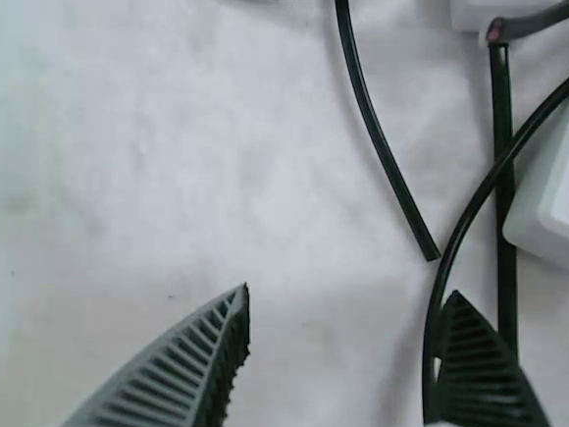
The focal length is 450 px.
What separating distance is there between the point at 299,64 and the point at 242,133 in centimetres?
2.7

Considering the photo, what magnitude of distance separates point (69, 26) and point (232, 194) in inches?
3.01

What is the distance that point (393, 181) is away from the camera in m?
0.127

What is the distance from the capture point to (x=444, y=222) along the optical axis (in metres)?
0.129

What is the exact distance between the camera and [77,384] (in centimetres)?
13.1

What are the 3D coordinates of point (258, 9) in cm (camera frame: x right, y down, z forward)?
(-0.8, -6.2, 13.7)

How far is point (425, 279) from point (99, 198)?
3.92 inches

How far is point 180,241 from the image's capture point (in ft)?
0.435

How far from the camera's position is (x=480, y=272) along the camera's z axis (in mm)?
127

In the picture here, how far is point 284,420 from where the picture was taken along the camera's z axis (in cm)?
12.7

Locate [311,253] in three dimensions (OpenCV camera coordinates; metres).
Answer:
(0.008, 0.012, 0.130)

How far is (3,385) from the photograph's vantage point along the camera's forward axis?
0.132 meters

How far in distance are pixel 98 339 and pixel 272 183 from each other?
70 millimetres

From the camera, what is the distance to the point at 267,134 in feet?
0.438

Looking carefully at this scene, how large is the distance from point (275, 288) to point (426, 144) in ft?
0.197

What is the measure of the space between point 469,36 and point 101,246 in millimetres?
125

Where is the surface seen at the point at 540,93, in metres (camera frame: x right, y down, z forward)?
(0.072, -0.034, 0.130)

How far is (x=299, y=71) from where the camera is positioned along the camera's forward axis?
13.4cm
